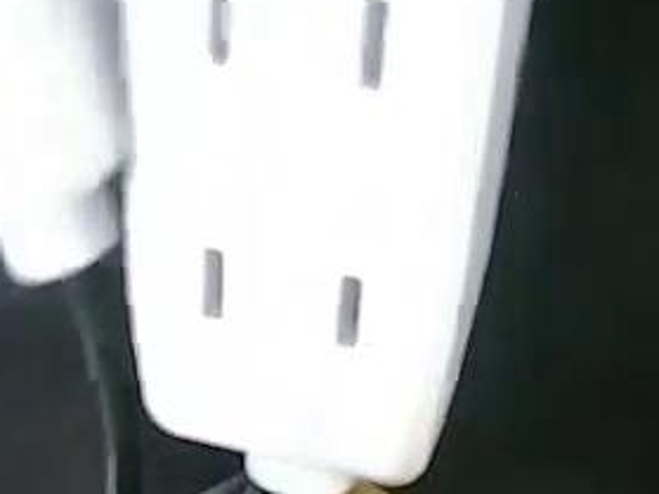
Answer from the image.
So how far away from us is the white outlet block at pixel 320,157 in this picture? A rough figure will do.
about 9 centimeters
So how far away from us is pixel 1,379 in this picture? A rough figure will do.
about 11 centimeters
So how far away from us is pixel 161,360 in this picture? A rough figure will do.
about 10 centimeters
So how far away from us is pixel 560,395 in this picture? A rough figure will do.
about 11 centimeters
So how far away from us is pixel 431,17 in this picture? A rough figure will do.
about 8 centimeters
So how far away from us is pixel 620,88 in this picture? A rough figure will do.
about 10 centimeters
